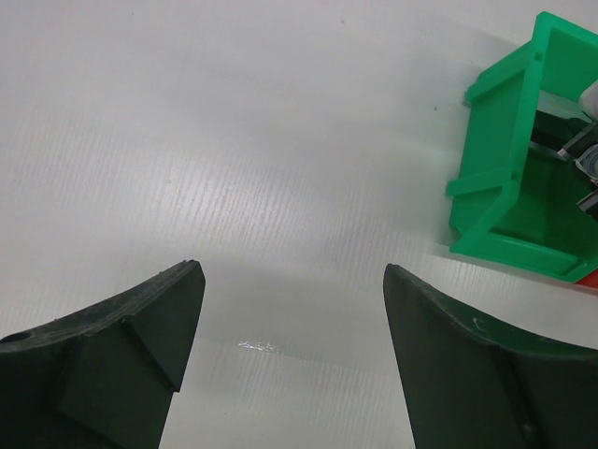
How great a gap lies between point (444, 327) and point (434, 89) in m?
0.296

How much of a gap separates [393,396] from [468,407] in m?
0.262

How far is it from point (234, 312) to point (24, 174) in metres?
0.181

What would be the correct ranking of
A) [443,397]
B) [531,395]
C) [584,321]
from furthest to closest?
[584,321] > [443,397] > [531,395]

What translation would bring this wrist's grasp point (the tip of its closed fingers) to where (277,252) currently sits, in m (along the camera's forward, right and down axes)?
(0.143, -0.015, 0.003)

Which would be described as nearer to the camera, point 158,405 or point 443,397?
point 443,397

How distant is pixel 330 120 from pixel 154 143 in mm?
141

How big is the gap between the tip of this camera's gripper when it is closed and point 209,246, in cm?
14.9

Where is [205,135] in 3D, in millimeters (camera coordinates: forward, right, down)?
(285, -76, -72)

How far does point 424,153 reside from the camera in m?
0.321

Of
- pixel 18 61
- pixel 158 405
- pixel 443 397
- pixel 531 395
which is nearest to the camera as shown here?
pixel 531 395

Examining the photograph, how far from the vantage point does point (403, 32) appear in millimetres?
321

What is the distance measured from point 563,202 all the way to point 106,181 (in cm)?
39.4

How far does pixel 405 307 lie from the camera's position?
115mm

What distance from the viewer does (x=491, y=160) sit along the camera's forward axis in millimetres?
279

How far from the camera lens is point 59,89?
26.6cm

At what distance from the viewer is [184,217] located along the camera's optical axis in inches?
10.99

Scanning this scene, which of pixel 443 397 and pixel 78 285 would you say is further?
pixel 78 285

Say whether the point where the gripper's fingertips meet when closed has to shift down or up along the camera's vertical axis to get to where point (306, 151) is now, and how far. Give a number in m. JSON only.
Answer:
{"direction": "up", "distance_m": 0.079}

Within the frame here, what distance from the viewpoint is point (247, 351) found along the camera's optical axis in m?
0.284

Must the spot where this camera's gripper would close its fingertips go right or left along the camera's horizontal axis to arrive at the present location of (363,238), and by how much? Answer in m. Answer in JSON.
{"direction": "right", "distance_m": 0.055}

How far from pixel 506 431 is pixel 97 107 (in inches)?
12.10

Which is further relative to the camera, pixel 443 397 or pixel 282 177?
pixel 282 177

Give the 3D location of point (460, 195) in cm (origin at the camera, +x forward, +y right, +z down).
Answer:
(31.1, 13.4, -2.7)

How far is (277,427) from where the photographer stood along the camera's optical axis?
0.286 metres

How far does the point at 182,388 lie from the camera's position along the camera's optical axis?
0.274 meters

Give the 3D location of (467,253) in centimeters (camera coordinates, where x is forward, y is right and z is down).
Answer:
(29.4, 13.3, 2.0)
